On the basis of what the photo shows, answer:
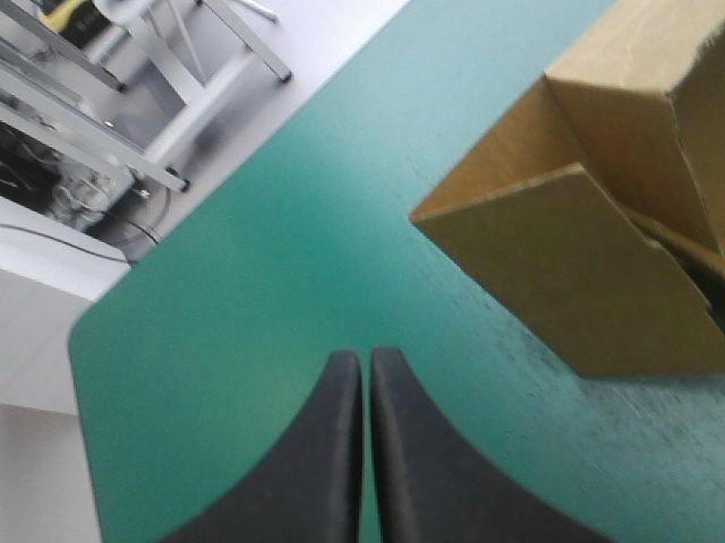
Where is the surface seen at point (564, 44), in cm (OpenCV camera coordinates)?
(18.3, -17.7, 50.1)

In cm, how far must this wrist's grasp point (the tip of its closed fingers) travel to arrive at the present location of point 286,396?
39.4

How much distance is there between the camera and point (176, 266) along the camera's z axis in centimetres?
65.4

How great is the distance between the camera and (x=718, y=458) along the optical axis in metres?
0.323

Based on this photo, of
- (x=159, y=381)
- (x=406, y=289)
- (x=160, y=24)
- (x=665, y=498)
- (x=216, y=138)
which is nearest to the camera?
(x=665, y=498)

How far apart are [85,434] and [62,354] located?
1493 mm

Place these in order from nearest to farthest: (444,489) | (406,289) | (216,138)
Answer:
(444,489), (406,289), (216,138)

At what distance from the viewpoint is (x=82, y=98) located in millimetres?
3142

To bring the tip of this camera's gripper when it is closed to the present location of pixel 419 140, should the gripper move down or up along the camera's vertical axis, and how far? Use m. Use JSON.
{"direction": "up", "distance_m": 0.131}

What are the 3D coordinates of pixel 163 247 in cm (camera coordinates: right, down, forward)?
(-23.6, 0.4, 68.2)

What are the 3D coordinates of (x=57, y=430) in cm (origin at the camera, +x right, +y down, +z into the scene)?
(-111.9, 69.7, 210.4)

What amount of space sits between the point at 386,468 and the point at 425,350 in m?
0.369

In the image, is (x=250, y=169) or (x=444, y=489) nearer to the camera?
(x=444, y=489)

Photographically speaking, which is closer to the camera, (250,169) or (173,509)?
(173,509)

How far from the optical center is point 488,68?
53.4 cm

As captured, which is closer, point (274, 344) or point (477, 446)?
point (477, 446)

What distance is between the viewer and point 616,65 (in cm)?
29.6

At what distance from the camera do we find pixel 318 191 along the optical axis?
0.584 metres

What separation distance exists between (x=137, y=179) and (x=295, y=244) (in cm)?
225.3

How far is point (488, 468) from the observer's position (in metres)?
0.074

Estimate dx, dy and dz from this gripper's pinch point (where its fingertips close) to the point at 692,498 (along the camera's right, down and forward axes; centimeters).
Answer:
(18.8, 11.4, 20.1)

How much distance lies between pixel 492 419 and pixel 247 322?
0.263 meters

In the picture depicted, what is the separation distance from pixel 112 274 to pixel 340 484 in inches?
91.31

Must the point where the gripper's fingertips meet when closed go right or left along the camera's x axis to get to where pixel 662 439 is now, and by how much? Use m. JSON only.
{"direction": "right", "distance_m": 0.181}

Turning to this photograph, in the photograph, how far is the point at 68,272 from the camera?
197.3 centimetres

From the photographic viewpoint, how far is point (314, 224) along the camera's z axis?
567 millimetres

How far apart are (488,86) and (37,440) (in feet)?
7.431
